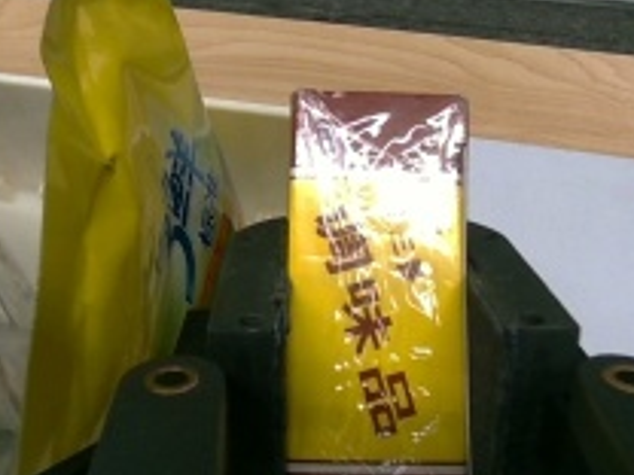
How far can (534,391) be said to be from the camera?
0.077 m

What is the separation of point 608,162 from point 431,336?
24.9 centimetres

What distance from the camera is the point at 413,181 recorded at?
0.094 metres

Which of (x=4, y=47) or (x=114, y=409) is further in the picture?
(x=4, y=47)

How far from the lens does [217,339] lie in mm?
77

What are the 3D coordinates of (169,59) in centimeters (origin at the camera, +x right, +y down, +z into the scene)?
(-2.3, -2.8, 10.3)

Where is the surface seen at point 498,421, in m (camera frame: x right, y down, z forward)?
(0.021, 0.022, 0.078)

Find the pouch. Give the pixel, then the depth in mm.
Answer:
[117,217], 84 mm

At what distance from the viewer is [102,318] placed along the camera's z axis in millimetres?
84

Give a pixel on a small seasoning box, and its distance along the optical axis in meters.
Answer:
[379,324], 0.092 meters

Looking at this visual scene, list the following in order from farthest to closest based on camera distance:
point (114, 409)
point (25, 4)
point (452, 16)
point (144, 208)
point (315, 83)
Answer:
point (452, 16), point (25, 4), point (315, 83), point (144, 208), point (114, 409)

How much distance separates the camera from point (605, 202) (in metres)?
0.299

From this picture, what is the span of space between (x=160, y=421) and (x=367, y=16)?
3.645ft

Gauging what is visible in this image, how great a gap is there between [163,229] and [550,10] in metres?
1.133

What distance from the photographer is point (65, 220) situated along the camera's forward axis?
0.271 ft

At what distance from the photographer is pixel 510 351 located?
0.076 m

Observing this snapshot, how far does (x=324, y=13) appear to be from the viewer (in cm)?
110.8

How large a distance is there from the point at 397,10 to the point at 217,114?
95.7 cm

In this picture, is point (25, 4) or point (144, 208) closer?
point (144, 208)
